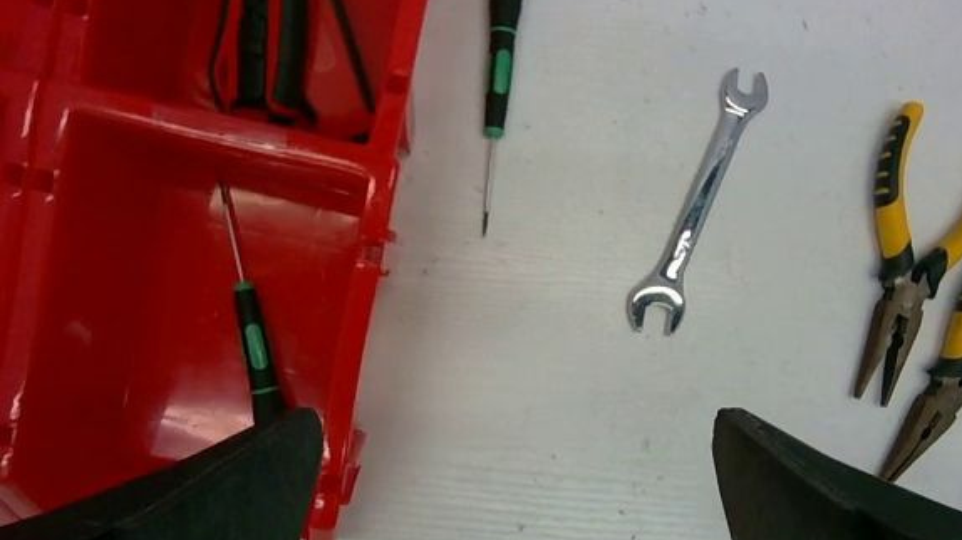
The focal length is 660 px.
Does moving the green-black screwdriver at pixel (265, 394) rightward, as the camera sees it, eat into the gap between it and the large wrench at pixel (661, 289)?
yes
A cursor meant for the large wrench at pixel (661, 289) was placed on the green-black screwdriver at pixel (265, 394) by mistake. Which direction, as seen in this photo, corrects it: left or right?
right
One statement says the red tray at pixel (121, 358) is right of the image centre; another says it is left. Which should be accepted, the first or the second?
the second
Say the red tray at pixel (121, 358) is blown rightward. Does it drift toward the edge or the middle of the image?
the middle
